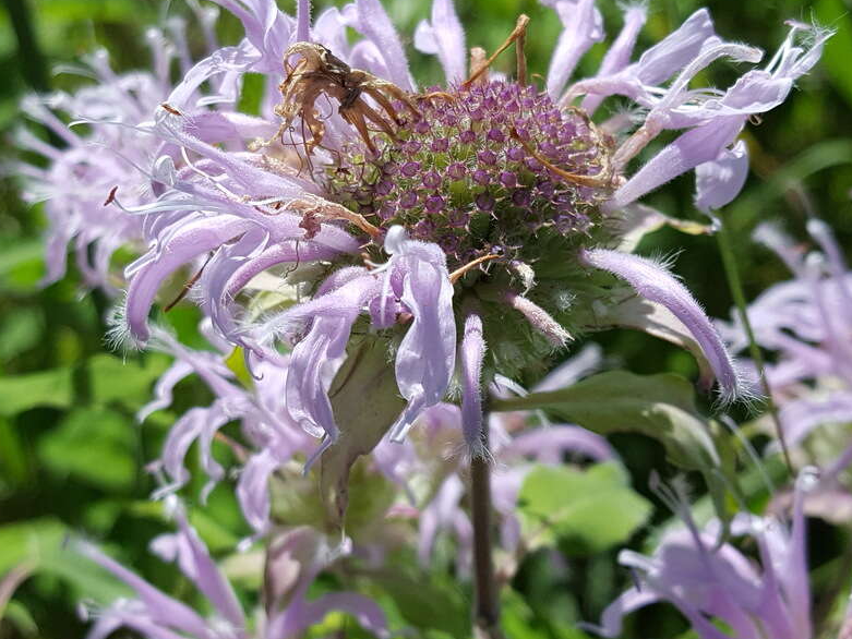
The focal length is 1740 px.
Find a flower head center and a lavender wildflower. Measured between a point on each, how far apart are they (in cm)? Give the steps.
Flower head center: at (478, 172), depth ≈ 14.9 cm
Lavender wildflower: at (438, 190), depth ≈ 14.9 cm
Difference across the image ≈ 0.4 cm
Depth difference = 14.9 − 14.9 = 0.0 cm
Distance = √(difference across the image² + depth difference²) = √(0.4² + 0.0²) = 0.4 cm
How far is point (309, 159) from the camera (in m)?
0.15
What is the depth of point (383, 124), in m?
0.15
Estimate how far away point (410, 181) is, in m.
0.15
